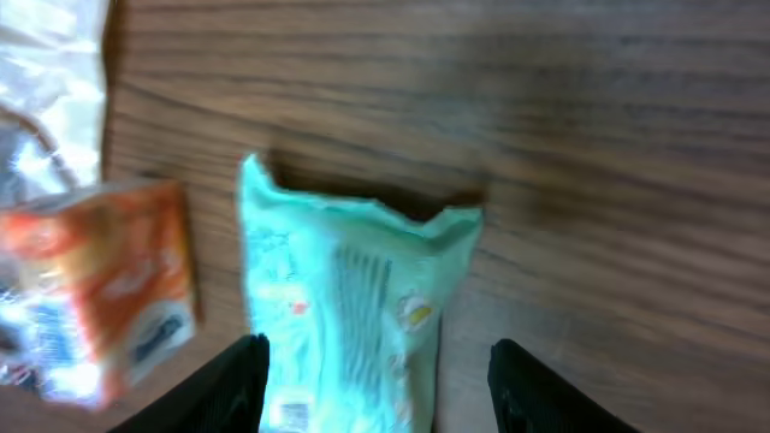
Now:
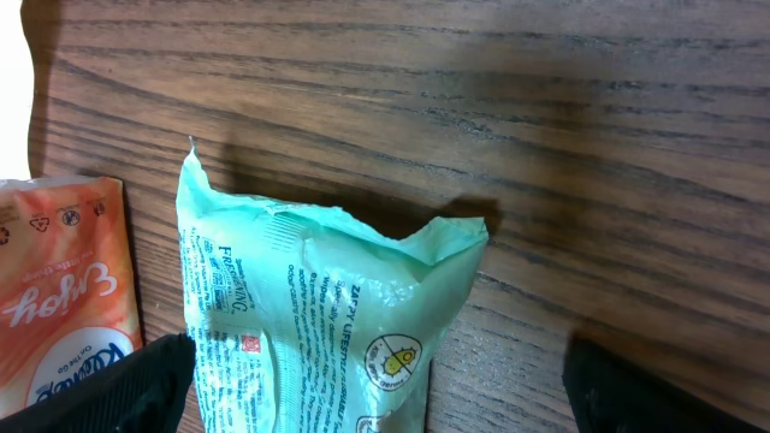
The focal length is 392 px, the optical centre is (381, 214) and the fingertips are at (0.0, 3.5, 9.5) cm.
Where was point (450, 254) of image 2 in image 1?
[456, 235]
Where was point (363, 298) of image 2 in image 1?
[393, 270]
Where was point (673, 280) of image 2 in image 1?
[618, 247]
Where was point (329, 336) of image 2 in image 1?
[364, 299]
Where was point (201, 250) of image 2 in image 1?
[261, 237]
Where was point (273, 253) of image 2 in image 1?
[321, 238]
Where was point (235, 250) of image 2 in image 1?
[289, 237]
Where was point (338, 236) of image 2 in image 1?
[372, 225]
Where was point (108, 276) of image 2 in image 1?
[173, 259]
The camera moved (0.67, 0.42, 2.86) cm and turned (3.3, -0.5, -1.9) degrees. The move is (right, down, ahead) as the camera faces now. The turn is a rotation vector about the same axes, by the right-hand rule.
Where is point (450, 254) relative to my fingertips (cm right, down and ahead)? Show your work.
Match in image 1: (456, 235)
Lens distortion: small
With the camera's turn undone = (456, 235) rotated by (-3.3, 0.5, 1.9) degrees = (459, 260)
Shift in x = 459 − 450 = 9 px, too small to triangulate
Depth by eye ≈ 7.9 cm
Right of the camera = (x − centre x) × depth / focal length = (450 − 381) × 7.9 / 392 = 1.4 cm
Down from the camera = (y − centre y) × depth / focal length = (254 − 214) × 7.9 / 392 = 0.8 cm
Offset = (right, down, depth) − fingertips = (1.4, 0.8, 7.9) − (0.0, 3.5, 9.5) = (1.4, -2.7, -1.6) cm
Between the fingers? no
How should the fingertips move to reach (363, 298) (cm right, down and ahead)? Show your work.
Match in image 1: (393, 270)
Lens distortion: small
With the camera's turn undone = (393, 270) rotated by (-3.3, 0.5, 1.9) degrees = (394, 294)
Shift in x = 394 − 363 = 31 px
Pixels from centre = 394 − 381 = 13 px
Depth = (focal length × move right − pixels from centre × move ahead) / shift = (392 × 0.67 − 13 × 2.86) / 31 = (262.64 − 37.18) / 31 = 225.46 / 31 = 7.3 cm
Right of the camera = (x − centre x) × depth / focal length = (363 − 381) × 7.3 / 392 = -0.3 cm
Down from the camera = (y − centre y) × depth / focal length = (298 − 214) × 7.3 / 392 = 1.6 cm
Offset = (right, down, depth) − fingertips = (-0.3, 1.6, 7.3) − (0.0, 3.5, 9.5) = (-0.3, -1.9, -2.2) cm
Between the fingers? no
